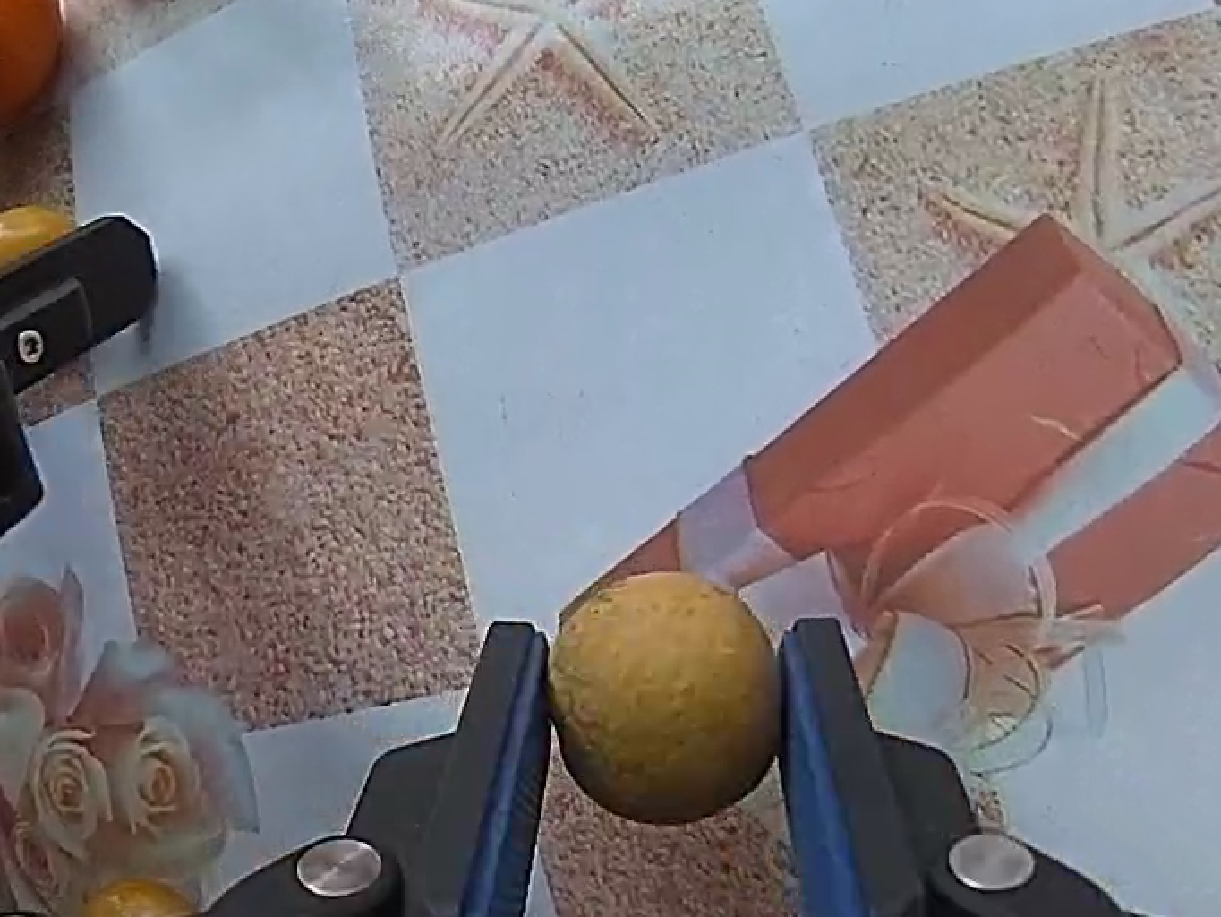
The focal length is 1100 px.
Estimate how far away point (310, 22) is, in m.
0.181
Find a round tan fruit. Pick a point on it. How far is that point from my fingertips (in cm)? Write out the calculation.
Where the fingertips would meet: pixel (665, 685), depth ≈ 12.9 cm
Round tan fruit: pixel (665, 724), depth ≈ 10.3 cm
Ahead = object depth − fingertip depth = 10.3 − 12.9 = -2.6 cm
Right of the fingertips ≈ 0.0 cm
Down from the fingertips ≈ -0.4 cm
Distance = √(ahead² + right² + down²) = √((-2.6)² + 0.0² + (-0.4)²) = 2.6 cm
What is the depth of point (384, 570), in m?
0.164
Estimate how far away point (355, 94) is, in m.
0.176
